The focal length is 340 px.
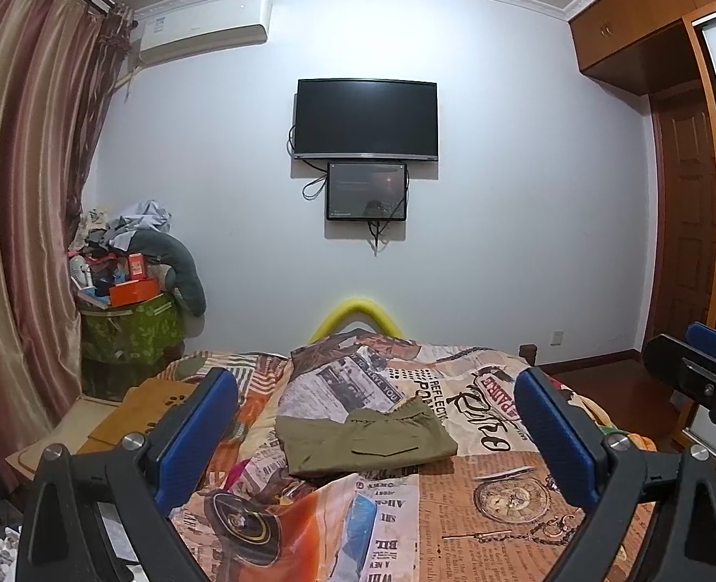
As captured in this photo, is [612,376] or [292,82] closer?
[292,82]

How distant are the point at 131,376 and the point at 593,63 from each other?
3.21 metres

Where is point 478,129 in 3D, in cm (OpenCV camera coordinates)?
(65.5, -88.3, 159.8)

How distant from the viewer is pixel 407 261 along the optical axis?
68.56 inches

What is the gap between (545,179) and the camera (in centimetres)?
166.5

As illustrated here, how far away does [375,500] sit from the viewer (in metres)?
0.45

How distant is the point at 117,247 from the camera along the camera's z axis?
1.42 m

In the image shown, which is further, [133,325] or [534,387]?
[133,325]

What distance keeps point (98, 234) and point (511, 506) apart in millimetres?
2119

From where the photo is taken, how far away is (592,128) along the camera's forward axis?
1596mm

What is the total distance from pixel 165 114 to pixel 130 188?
486 mm

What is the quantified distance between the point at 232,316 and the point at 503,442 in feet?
5.09

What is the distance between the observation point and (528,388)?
104 millimetres

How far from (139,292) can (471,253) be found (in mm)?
1695

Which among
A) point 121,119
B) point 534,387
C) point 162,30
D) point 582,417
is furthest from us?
point 121,119

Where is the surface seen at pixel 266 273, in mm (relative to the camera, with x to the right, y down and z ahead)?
(-487, -88, 1730)

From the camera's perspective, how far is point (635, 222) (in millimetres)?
1736

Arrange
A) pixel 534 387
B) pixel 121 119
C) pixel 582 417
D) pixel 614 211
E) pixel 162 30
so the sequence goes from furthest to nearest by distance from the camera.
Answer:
pixel 614 211 > pixel 121 119 > pixel 162 30 > pixel 534 387 > pixel 582 417

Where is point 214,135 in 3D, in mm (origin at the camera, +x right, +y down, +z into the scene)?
(-795, -834, 1566)

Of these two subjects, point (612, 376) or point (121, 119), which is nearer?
point (121, 119)

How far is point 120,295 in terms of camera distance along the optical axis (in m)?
1.26

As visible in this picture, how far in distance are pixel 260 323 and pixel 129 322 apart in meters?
0.72

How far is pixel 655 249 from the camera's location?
5.560 ft
